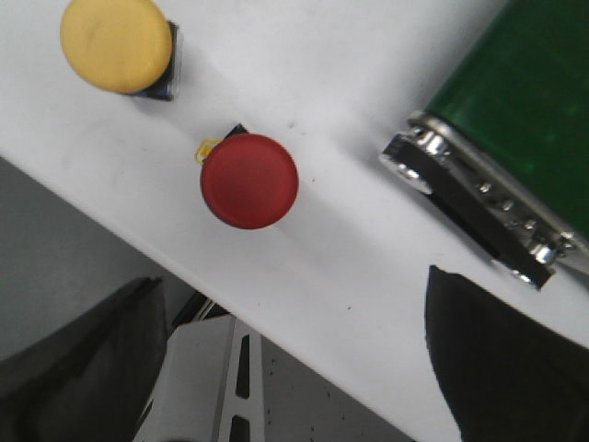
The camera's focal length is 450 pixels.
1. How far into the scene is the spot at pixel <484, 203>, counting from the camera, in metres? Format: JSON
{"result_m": 0.212}
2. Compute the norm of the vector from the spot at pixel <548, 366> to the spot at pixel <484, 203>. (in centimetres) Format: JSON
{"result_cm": 15.1}
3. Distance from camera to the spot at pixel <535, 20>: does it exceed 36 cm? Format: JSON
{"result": false}
